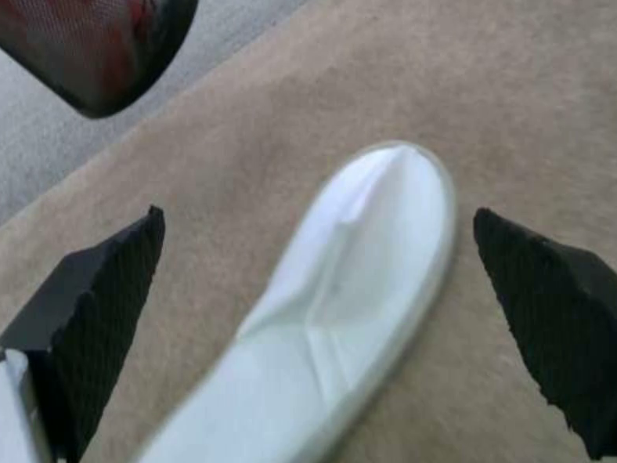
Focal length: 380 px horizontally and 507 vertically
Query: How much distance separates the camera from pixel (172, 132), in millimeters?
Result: About 515 mm.
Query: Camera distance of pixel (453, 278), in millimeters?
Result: Close to 244 mm.
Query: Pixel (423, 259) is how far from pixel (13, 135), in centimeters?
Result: Roughly 90.9 cm.
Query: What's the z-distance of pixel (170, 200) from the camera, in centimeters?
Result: Around 40.6 cm.
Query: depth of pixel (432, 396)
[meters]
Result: Maybe 0.202 m.
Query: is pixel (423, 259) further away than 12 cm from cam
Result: yes
